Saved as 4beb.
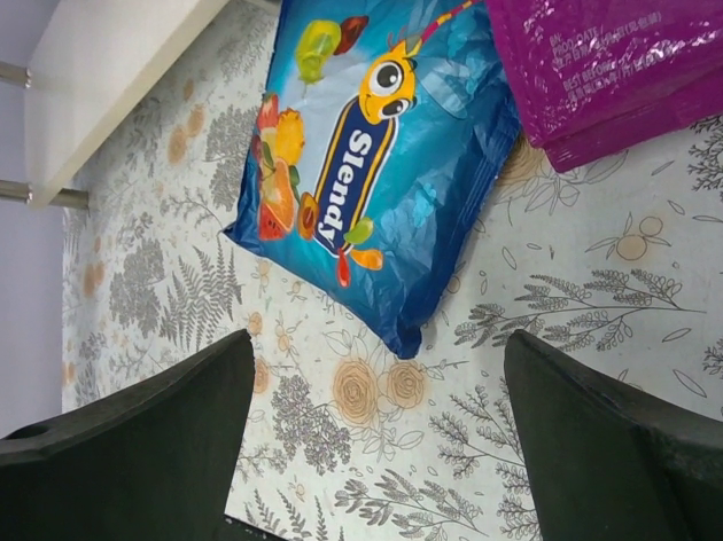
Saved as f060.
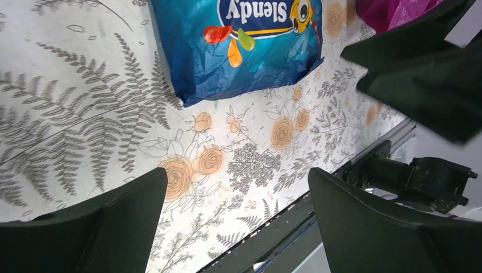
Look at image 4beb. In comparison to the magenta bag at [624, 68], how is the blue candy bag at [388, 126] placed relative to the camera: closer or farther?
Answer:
Farther
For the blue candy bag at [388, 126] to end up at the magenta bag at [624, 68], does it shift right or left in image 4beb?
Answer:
Right
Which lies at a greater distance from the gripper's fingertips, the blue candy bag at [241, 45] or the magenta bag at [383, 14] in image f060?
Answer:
The magenta bag
